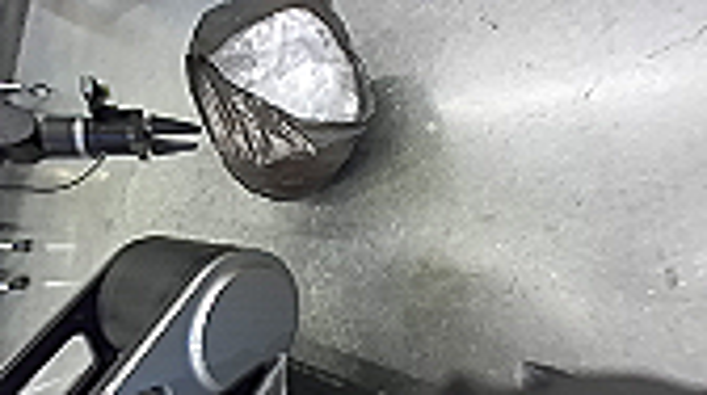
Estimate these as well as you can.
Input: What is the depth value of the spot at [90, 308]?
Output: The depth is 38.5 centimeters.
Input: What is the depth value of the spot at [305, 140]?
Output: The depth is 51.6 centimeters.
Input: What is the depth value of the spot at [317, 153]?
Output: The depth is 53.2 centimeters.
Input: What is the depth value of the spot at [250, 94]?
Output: The depth is 55.9 centimeters.
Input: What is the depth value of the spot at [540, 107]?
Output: The depth is 53.2 centimeters.
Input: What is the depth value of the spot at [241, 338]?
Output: The depth is 32.2 centimeters.
